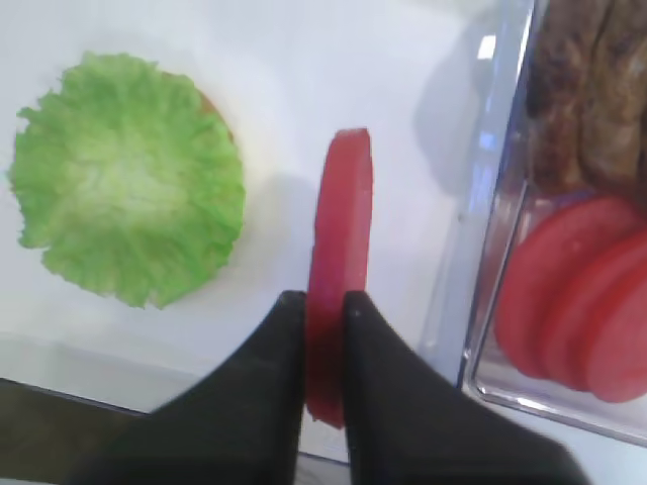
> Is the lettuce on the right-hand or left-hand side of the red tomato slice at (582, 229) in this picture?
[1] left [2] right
1
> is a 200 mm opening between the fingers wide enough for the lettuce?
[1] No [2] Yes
2
